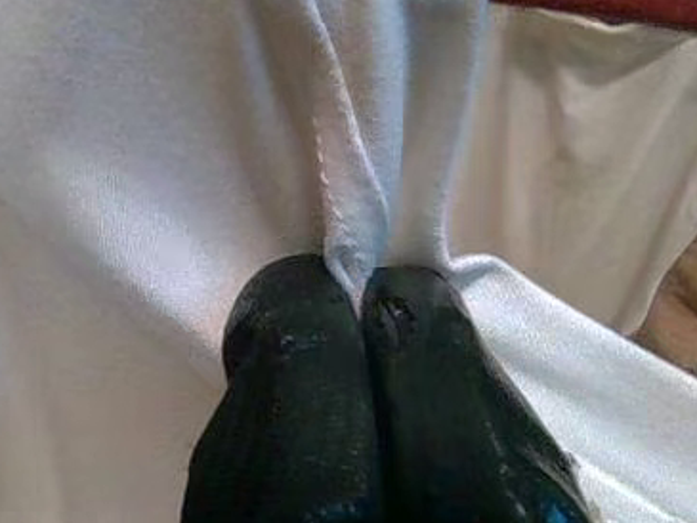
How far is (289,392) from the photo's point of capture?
6.5 cm

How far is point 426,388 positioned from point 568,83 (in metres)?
0.524

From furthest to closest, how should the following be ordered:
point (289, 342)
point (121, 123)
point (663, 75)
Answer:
point (663, 75), point (121, 123), point (289, 342)

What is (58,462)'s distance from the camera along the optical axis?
159 millimetres

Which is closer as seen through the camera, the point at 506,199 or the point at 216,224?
the point at 216,224

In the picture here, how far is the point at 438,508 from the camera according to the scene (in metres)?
0.061

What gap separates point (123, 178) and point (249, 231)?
0.020 m

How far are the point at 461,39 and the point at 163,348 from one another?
60 mm

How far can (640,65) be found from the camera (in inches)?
20.80

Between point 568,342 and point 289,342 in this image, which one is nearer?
point 289,342

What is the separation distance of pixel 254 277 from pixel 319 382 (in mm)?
22

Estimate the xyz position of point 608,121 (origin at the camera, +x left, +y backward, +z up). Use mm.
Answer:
(-180, -553, 98)

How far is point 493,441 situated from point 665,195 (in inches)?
21.10

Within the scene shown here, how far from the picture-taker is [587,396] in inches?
4.14

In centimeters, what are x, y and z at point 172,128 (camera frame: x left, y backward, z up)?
(2.2, -9.7, 1.7)

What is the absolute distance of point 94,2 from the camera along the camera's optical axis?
9.5 centimetres

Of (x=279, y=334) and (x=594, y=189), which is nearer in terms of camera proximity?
(x=279, y=334)

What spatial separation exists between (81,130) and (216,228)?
0.023 m

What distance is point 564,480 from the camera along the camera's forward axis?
0.065 meters

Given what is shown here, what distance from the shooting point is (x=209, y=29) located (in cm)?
8.8

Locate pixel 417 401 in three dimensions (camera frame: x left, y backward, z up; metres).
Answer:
(-0.006, -0.068, -0.012)

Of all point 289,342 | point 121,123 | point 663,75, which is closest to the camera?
point 289,342

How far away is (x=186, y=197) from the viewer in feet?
0.329
